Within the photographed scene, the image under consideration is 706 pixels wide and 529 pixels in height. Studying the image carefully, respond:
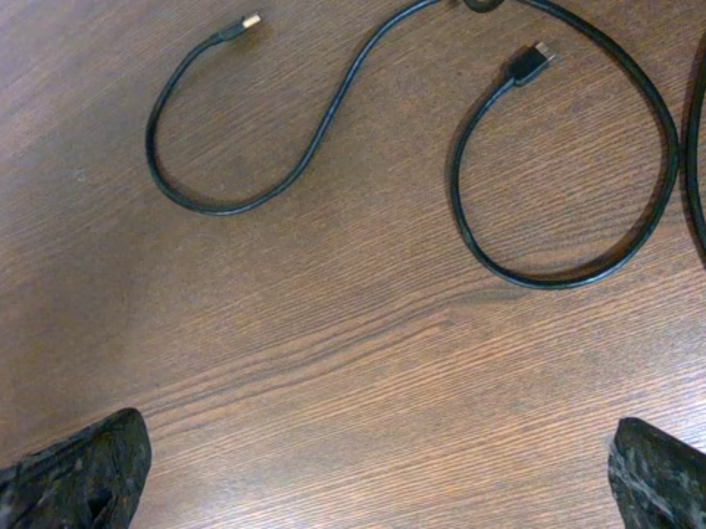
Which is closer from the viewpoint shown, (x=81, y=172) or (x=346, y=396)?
(x=346, y=396)

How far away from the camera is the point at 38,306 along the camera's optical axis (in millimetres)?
416

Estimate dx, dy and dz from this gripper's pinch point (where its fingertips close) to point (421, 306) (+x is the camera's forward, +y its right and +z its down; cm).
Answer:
(20.5, 3.7, -0.8)

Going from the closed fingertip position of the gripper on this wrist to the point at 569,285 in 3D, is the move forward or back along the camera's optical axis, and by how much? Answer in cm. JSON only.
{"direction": "forward", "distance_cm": 17.2}

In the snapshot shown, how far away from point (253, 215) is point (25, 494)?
0.946ft

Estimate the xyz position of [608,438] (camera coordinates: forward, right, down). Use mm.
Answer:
(259, 144, 98)

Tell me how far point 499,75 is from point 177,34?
0.25 metres

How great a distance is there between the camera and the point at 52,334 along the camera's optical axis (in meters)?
0.41

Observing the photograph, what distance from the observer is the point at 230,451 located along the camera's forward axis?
0.34 meters

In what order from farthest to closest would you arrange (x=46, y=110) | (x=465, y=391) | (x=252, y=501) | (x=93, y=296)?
(x=46, y=110), (x=93, y=296), (x=252, y=501), (x=465, y=391)

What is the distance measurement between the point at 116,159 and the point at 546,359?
1.158 ft

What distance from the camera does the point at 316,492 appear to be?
320 millimetres

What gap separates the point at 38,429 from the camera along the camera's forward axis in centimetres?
41.0

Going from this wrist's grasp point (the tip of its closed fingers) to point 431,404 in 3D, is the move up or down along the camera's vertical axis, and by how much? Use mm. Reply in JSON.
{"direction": "down", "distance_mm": 53}

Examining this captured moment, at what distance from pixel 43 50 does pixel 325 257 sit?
1.063 ft

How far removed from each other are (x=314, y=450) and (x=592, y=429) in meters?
0.17

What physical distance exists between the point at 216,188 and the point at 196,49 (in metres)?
0.11

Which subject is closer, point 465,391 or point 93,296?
point 465,391

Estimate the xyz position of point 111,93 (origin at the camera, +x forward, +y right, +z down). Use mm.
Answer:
(398, -195, -139)

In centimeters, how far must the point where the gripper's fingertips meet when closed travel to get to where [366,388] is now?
22.0

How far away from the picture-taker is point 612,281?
261mm

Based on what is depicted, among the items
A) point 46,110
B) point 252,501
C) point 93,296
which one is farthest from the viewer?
point 46,110

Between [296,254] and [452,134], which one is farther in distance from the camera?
[296,254]

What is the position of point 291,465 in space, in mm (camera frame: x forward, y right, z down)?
(327, -41, 136)

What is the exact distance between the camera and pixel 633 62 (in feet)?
0.85

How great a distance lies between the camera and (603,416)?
0.853 ft

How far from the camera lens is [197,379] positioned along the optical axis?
356 mm
